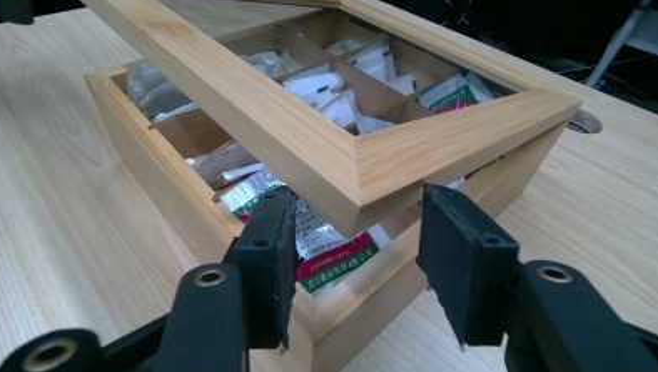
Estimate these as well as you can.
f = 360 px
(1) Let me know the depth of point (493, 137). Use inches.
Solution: 6.5 in
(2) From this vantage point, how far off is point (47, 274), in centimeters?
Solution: 21.5 cm
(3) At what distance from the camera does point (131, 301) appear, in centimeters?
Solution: 20.7 cm
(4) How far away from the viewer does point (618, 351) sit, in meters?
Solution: 0.050 m
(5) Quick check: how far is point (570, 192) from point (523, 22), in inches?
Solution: 65.4 in
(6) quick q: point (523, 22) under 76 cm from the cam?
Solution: no
